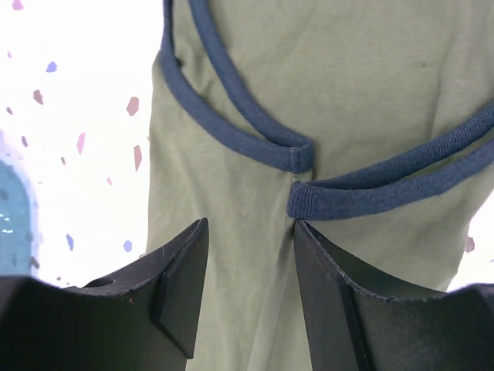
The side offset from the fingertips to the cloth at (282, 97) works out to 21 mm to the right.
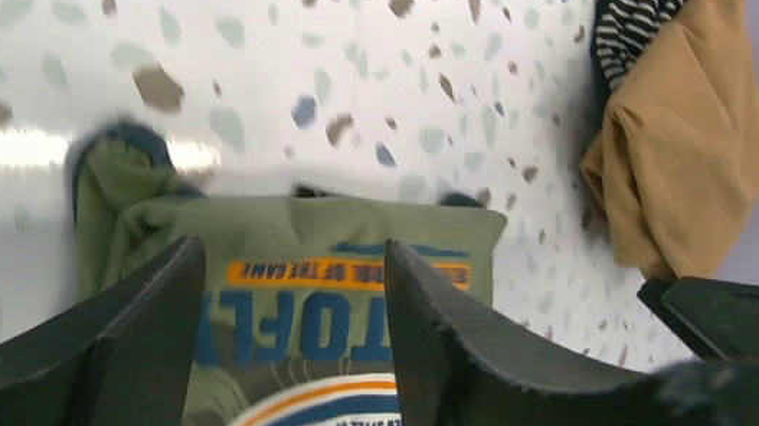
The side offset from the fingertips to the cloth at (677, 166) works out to 255 mm to the right.
